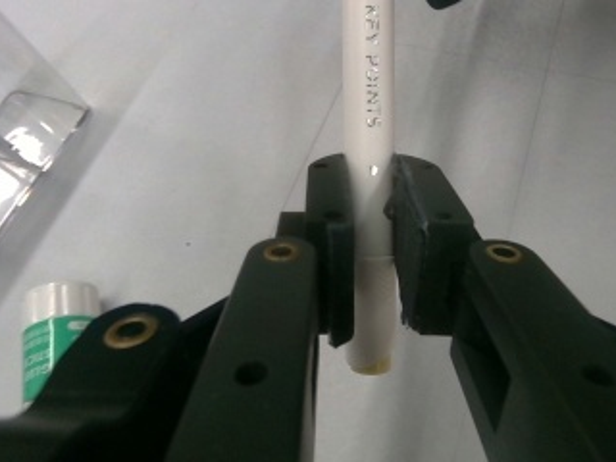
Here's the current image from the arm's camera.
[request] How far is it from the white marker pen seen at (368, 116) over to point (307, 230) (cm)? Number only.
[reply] 2.9
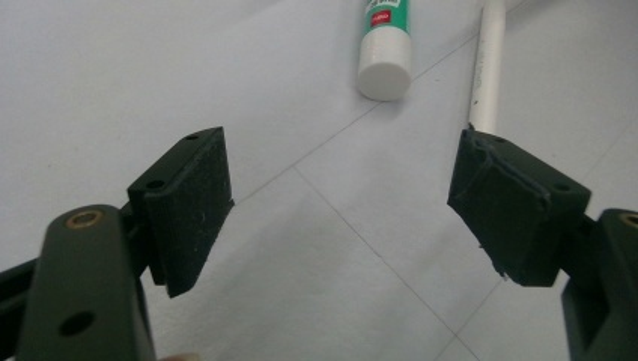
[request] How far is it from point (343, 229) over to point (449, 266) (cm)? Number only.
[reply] 4.3
